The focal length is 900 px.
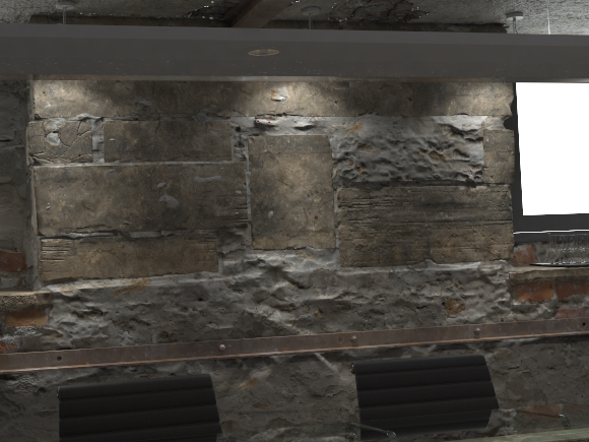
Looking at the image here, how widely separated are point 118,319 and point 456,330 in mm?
1433

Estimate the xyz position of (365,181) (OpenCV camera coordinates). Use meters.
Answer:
(0.29, -0.17, 3.82)

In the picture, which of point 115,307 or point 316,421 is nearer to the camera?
point 115,307

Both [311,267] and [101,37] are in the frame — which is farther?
[311,267]

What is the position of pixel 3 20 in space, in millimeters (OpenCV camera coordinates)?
(-1170, -806, 3513)

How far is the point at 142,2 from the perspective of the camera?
333 centimetres

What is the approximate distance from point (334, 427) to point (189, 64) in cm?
115

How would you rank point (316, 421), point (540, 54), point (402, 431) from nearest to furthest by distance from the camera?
point (540, 54) < point (402, 431) < point (316, 421)

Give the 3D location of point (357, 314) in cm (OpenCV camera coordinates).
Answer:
(26, 39, 379)

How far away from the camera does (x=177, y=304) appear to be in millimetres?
3541

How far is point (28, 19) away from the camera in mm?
3528

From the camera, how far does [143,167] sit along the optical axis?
3.52m

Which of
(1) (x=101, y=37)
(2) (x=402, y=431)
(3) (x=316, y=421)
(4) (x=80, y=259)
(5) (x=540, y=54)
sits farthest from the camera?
(3) (x=316, y=421)

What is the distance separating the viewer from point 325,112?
3.78m

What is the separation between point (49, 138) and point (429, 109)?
5.31 ft

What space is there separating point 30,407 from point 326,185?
1.48 meters

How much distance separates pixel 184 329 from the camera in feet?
11.7

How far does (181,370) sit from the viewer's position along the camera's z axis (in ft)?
11.6

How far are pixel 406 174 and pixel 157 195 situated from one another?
1.07 m

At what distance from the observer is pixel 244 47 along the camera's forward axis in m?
2.08

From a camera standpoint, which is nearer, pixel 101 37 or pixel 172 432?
pixel 101 37

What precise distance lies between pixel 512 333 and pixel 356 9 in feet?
5.03

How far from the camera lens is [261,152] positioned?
3684mm
